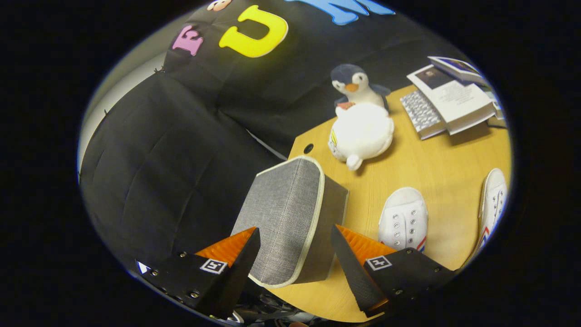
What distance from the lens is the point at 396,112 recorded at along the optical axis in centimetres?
35.9

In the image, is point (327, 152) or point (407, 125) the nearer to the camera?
point (407, 125)

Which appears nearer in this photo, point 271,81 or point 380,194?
point 380,194

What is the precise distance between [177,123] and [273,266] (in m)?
1.071

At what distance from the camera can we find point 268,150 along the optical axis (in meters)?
1.093

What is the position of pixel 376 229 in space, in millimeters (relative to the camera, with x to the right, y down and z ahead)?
(159, 133, 238)

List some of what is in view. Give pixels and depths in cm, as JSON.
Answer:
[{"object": "penguin plush", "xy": [356, 86], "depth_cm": 29.6}, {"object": "round white plush", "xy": [363, 131], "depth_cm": 29.2}, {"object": "grey fabric storage box", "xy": [283, 214], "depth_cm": 20.5}]

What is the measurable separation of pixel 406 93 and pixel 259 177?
0.586 meters

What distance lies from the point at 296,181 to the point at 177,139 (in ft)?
3.041

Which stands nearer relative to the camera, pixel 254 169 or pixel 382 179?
pixel 382 179

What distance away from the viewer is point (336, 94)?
1.769 ft

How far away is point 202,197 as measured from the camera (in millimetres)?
761

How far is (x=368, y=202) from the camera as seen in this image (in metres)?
0.291

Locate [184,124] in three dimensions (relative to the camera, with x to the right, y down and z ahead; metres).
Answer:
(-0.745, -0.348, 0.746)

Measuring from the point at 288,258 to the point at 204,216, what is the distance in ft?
2.646

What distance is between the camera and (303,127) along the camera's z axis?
0.806 metres

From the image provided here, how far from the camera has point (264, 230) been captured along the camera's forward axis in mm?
215

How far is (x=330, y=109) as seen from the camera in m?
0.625
